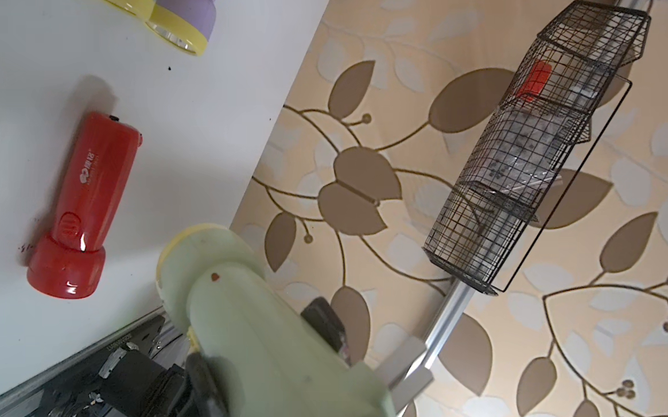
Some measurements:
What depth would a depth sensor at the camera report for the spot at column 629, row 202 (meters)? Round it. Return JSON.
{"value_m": 0.67}
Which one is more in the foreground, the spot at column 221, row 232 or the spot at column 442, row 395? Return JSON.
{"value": "spot at column 221, row 232"}
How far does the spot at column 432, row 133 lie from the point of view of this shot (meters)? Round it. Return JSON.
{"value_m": 0.70}
